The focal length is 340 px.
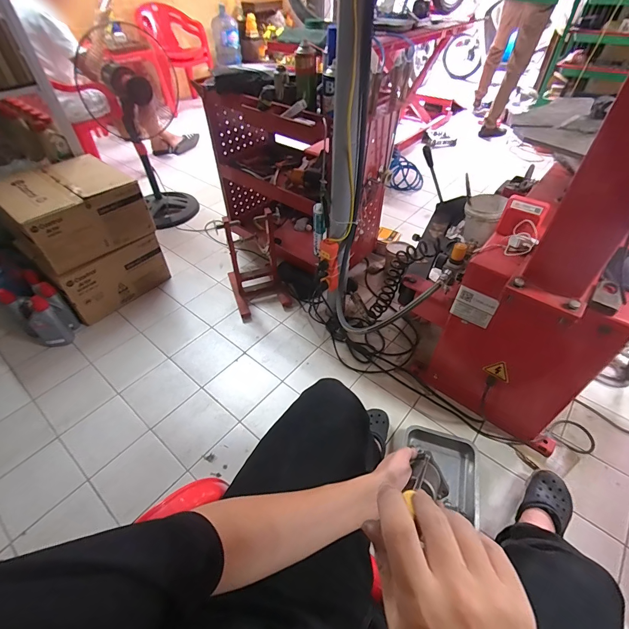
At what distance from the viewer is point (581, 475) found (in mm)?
1008

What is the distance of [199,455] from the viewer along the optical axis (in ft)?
3.486

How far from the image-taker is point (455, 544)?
0.678ft

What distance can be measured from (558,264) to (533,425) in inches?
21.49

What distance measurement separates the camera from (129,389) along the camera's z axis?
4.028ft

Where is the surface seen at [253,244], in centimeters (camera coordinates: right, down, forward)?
(-29.6, -34.0, 167.1)

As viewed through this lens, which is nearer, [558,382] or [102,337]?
[558,382]

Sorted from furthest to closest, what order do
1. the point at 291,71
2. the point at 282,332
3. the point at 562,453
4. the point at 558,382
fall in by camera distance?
the point at 282,332, the point at 291,71, the point at 562,453, the point at 558,382

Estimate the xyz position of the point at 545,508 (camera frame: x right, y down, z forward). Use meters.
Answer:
(0.591, 0.495, 0.877)

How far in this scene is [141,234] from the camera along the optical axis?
4.749 feet

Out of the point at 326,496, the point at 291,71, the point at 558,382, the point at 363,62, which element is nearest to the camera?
the point at 326,496

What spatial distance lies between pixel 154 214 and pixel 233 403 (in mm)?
1393

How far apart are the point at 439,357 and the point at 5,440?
146.5cm

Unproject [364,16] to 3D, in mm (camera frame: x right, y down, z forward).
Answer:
(111, -654, 752)

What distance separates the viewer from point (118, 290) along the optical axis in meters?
1.486

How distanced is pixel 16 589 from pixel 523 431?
3.854 feet

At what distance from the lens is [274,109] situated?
1.141 metres

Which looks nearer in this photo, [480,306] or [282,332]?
[480,306]

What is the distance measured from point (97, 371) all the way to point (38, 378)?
20.6cm

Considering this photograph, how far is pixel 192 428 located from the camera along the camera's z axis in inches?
44.37

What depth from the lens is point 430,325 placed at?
1414 mm

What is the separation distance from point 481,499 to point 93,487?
3.689 ft

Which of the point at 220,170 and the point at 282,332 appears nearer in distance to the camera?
the point at 282,332
